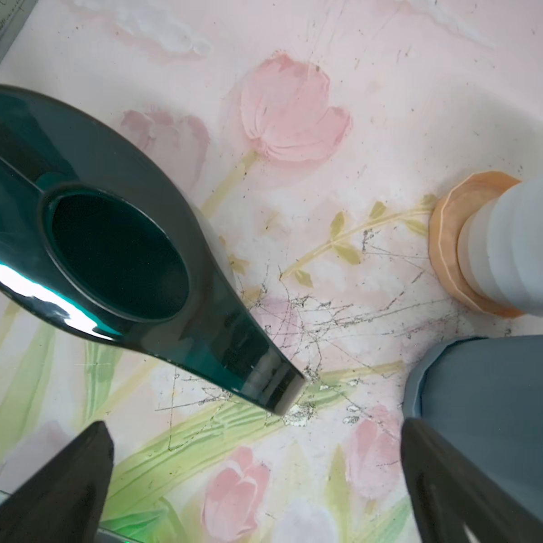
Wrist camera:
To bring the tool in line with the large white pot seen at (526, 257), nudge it right.
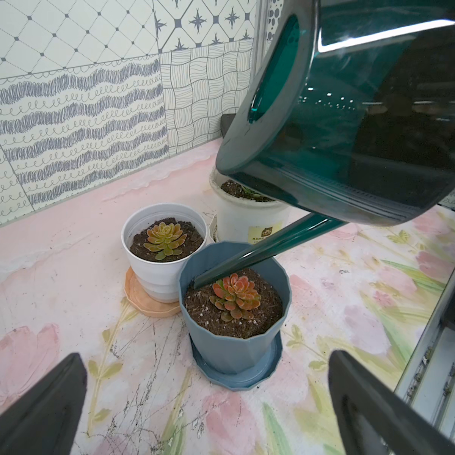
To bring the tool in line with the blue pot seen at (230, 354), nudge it right.
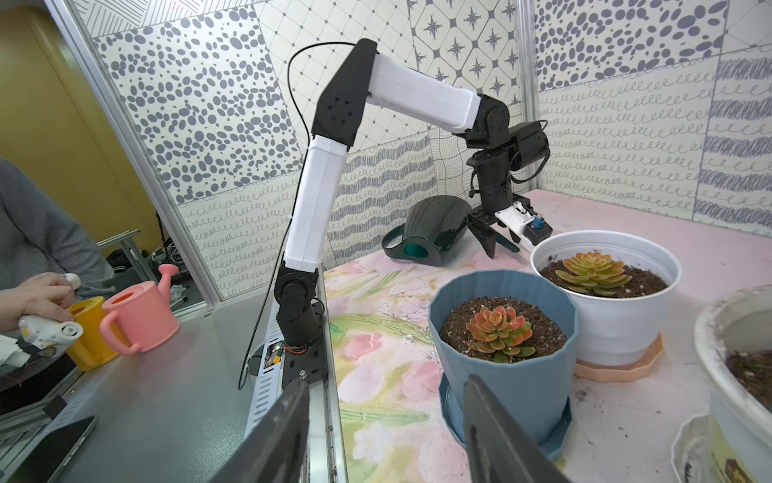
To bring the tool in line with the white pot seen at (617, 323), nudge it right.
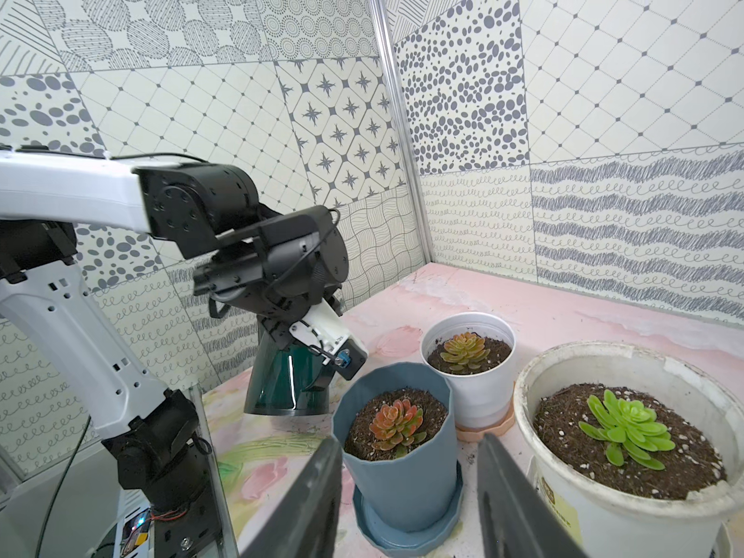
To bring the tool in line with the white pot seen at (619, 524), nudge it right.
